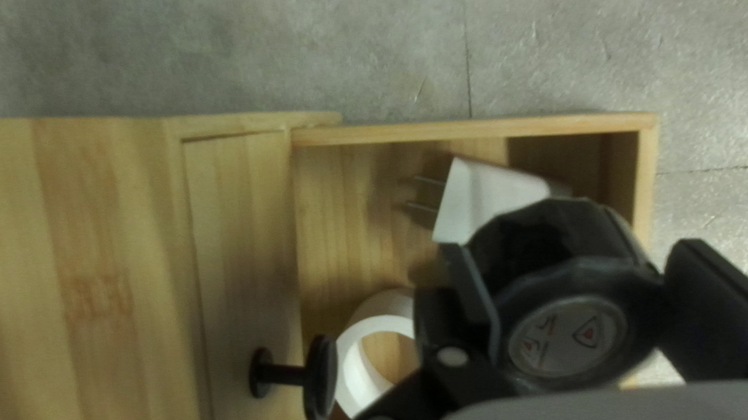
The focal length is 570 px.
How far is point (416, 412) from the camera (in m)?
0.107
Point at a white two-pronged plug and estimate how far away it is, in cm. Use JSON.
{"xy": [485, 197], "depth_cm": 26.1}
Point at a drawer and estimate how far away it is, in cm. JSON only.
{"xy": [645, 177], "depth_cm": 19.8}
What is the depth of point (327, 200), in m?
0.277
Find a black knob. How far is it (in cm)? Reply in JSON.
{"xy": [320, 379], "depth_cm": 18.0}
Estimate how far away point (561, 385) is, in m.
0.158
